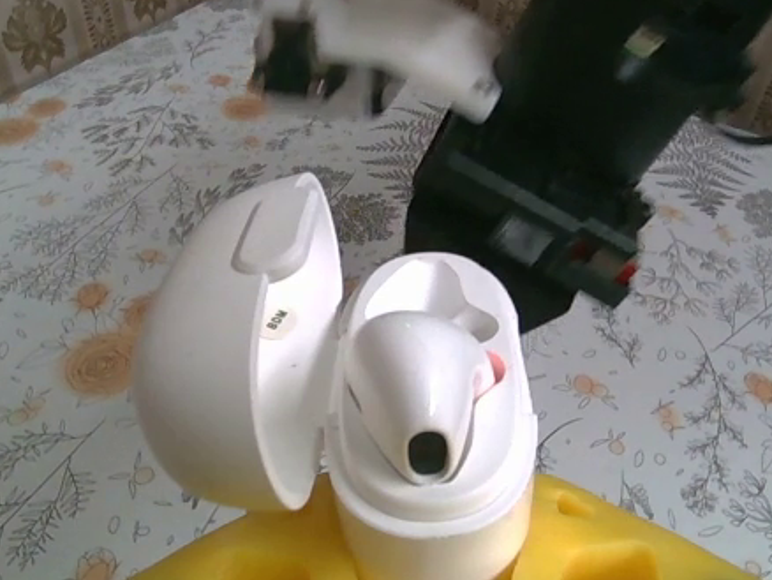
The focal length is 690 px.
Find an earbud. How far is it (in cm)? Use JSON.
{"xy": [418, 372], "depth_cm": 6.0}
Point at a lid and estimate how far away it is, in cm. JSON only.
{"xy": [237, 346], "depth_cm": 5.6}
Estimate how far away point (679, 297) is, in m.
0.452
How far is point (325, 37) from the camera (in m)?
0.191
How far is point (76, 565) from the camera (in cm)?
29.4
